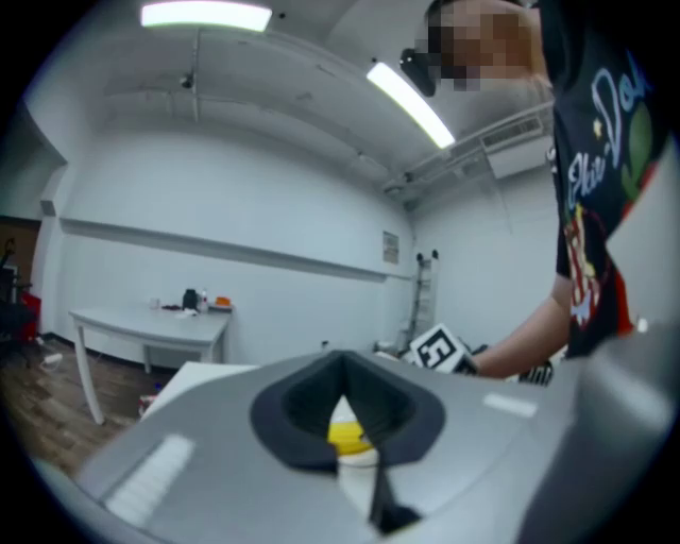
**Depth of the spot at pixel (440,313) from the viewer in meters? Return JSON.**
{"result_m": 2.48}

**Who's farther from the camera here, the spot at pixel (412,180) or the spot at pixel (411,203)? Return JSON.**
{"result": "spot at pixel (411,203)"}

**I'd like the distance from the camera to the spot at pixel (455,193). Answer in meters. Return JSON.**
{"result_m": 2.42}

**Estimate the distance between the camera and the spot at pixel (400,344). Answer in meters. Return JSON.**
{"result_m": 2.73}

**Depth estimate for the spot at pixel (376,238), please. Answer in meters. Return JSON.**
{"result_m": 2.60}

